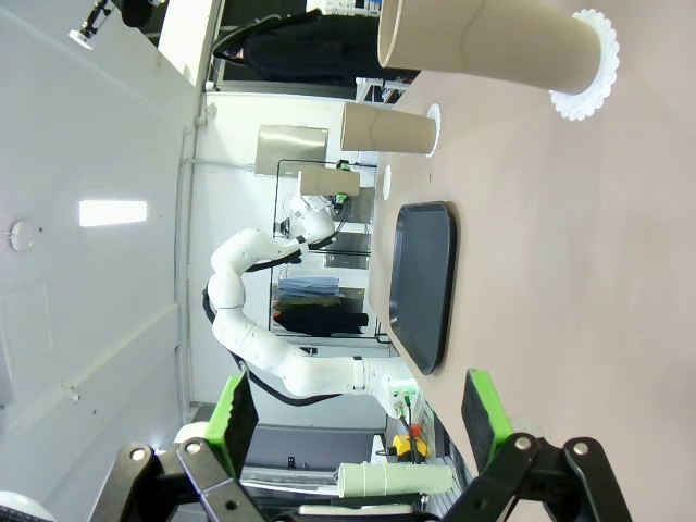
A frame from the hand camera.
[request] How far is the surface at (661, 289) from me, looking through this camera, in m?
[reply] 0.18 m
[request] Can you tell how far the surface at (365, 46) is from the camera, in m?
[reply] 2.07 m
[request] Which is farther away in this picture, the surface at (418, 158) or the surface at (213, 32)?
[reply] the surface at (213, 32)
